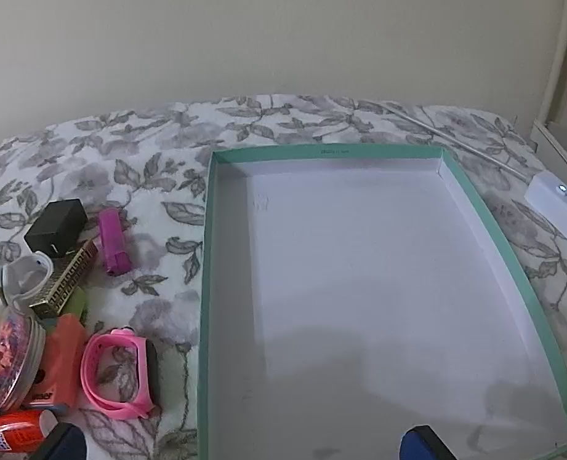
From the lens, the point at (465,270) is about 27.3 centimeters away.
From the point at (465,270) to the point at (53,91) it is 58.0 centimeters.
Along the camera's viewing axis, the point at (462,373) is 21.1 centimeters out.
